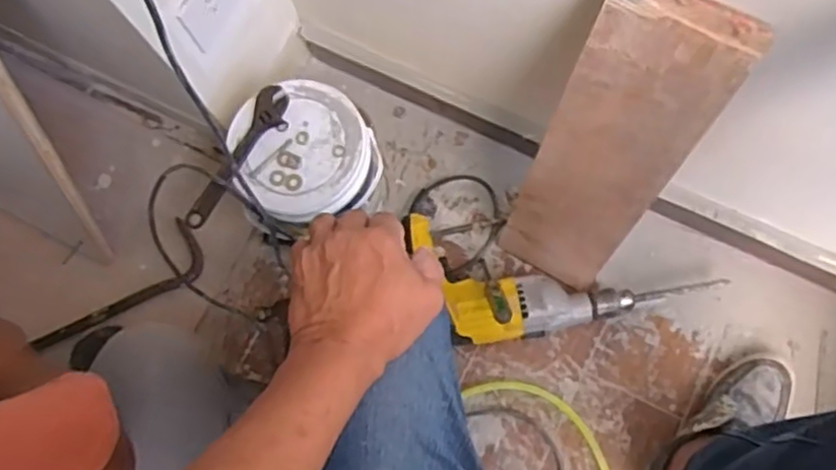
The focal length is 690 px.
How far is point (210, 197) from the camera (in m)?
0.821
